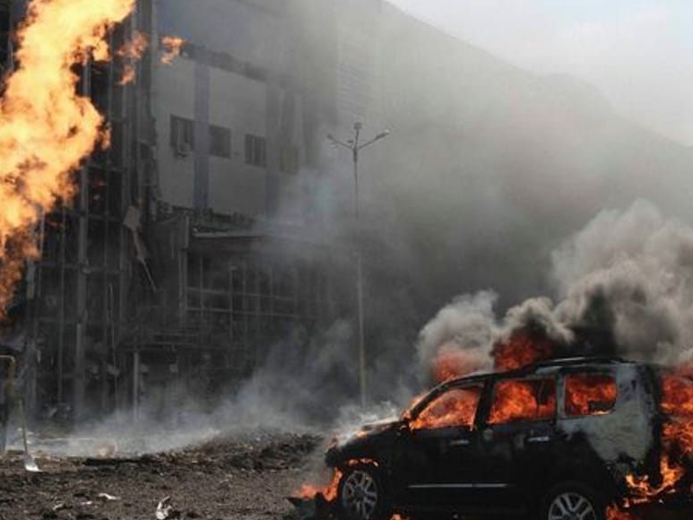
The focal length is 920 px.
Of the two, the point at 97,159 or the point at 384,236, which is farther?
the point at 384,236

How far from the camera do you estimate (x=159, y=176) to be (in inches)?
1414

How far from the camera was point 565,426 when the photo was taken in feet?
29.4

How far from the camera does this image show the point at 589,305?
1528cm

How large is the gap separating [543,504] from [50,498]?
22.3 feet

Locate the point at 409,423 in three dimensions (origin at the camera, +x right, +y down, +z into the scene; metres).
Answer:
(0.70, 1.83, 10.30)

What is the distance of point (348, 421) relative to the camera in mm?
29641

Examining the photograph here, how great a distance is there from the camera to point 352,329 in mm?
39441

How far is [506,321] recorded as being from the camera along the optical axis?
1600 centimetres

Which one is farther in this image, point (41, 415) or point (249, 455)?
point (41, 415)

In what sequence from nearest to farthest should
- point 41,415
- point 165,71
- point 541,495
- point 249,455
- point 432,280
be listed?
point 541,495 < point 249,455 < point 41,415 < point 165,71 < point 432,280

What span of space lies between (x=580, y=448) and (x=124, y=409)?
25718 mm

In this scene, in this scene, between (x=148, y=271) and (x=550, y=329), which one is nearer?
(x=550, y=329)

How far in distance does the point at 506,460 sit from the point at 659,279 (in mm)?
7172

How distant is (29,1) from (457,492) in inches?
1086

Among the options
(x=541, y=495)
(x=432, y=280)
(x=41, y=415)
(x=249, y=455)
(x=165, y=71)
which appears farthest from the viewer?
(x=432, y=280)

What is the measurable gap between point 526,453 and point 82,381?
80.6 feet

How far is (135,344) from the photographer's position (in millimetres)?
32565

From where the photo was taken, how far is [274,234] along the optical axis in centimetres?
3776

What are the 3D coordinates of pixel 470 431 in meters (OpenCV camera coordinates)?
(1.30, 1.81, 9.72)

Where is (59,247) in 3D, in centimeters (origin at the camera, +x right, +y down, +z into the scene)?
(-977, -44, 3118)

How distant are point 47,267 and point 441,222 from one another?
70.4ft

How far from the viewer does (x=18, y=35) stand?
3117cm
